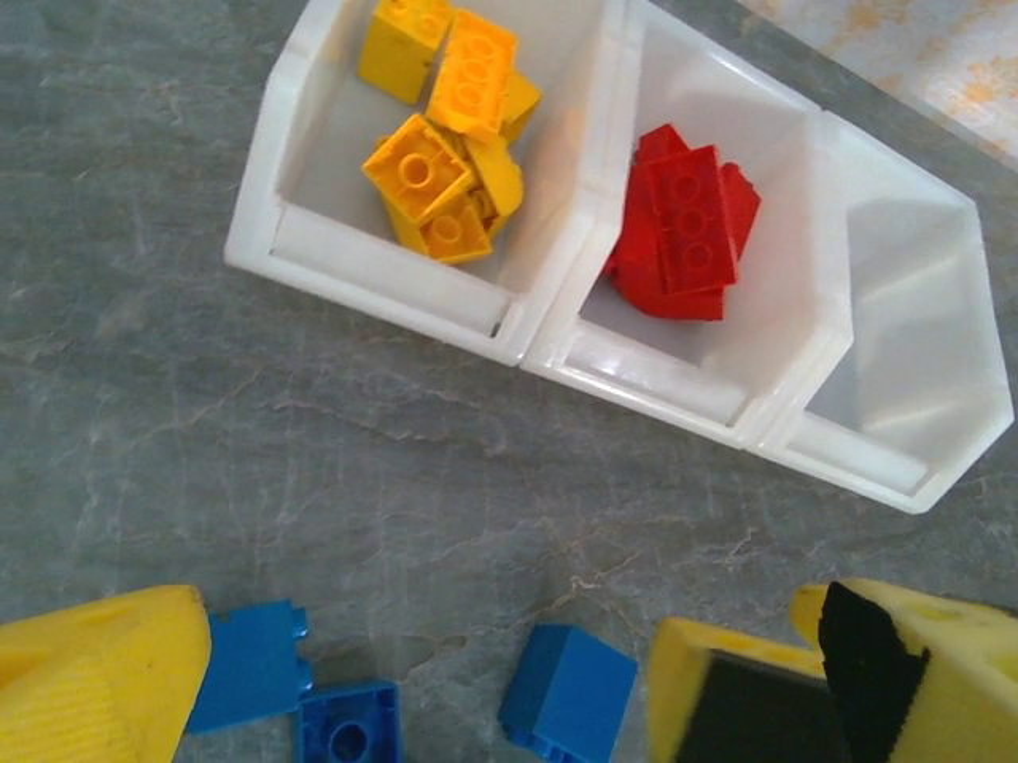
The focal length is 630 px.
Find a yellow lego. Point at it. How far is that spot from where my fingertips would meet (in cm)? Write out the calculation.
Where the fingertips would meet: at (508, 614), depth ≈ 9.4 cm
Yellow lego: at (407, 30), depth ≈ 27.9 cm
Forward = object depth - fingertip depth = 27.9 - 9.4 = 18.5 cm
Right of the fingertips ≈ -4.3 cm
Down from the fingertips ≈ -19.3 cm
Total distance = √(forward² + right² + down²) = √(18.5² + (-4.3)² + (-19.3)²) = 27.1 cm
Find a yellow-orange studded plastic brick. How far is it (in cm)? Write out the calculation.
Location: (471, 86)
Opposite edges: (443, 67), (508, 86)
Size in pixels = √((508 - 443)² + (86 - 67)²) = 68 px
Actual size ≈ 3.1 cm
Distance = focal length · actual size / size in pixels = 630 · 3.1 / 68 = 28.7 cm
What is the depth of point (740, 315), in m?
0.317
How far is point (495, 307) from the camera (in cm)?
24.7
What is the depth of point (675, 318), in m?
0.327
